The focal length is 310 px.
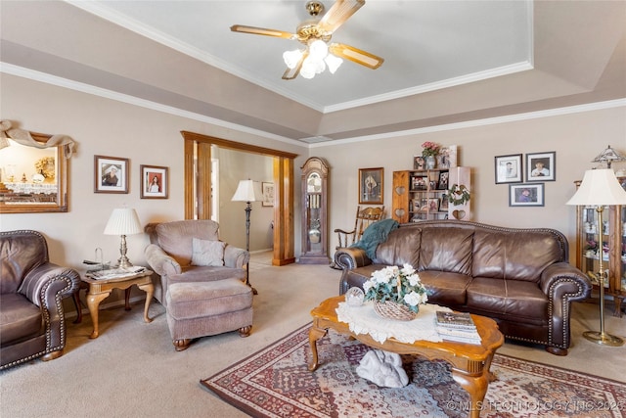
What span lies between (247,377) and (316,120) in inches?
173

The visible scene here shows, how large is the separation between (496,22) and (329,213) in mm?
4284

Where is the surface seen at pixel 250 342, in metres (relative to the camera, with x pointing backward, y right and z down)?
(-2.74, -0.55, 1.17)

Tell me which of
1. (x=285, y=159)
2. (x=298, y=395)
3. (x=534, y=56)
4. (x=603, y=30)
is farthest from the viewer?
(x=285, y=159)

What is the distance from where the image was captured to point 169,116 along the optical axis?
4.20 m

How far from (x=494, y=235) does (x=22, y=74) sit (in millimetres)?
5116

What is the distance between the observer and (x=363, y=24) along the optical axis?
2918mm

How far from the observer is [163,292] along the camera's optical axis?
10.6 feet

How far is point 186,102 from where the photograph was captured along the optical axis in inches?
156

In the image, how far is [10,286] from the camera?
2623 millimetres

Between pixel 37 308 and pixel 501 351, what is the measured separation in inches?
144

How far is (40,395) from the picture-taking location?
6.46 ft

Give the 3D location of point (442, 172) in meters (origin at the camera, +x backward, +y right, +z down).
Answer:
(-5.09, 2.12, -0.59)

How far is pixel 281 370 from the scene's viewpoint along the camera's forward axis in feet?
7.41

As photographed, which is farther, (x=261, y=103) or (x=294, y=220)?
(x=294, y=220)

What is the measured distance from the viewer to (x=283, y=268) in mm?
5801

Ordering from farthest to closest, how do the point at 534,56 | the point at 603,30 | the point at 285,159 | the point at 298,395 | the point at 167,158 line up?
the point at 285,159, the point at 167,158, the point at 534,56, the point at 603,30, the point at 298,395

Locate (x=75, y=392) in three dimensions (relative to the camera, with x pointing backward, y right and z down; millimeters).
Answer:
(-2018, -1540, 1187)

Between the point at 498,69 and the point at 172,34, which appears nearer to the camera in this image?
the point at 172,34

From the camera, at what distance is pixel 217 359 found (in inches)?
95.9

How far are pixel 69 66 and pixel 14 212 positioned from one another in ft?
4.90

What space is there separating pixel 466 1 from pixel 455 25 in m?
0.34
